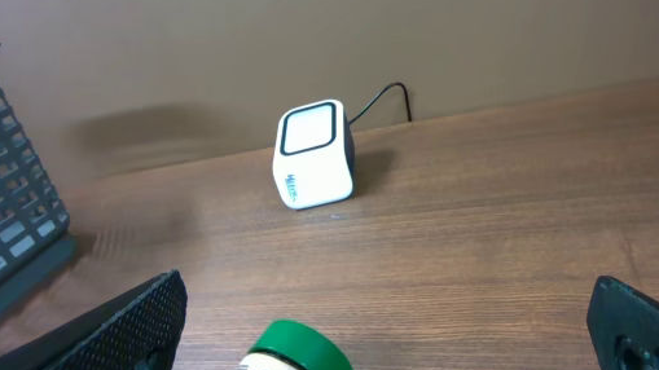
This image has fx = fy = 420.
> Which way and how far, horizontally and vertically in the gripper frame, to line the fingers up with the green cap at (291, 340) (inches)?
2.2 in left / 5.3 in down.
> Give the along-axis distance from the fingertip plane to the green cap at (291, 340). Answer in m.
Approx. 0.101 m.
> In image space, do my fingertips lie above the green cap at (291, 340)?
Yes.
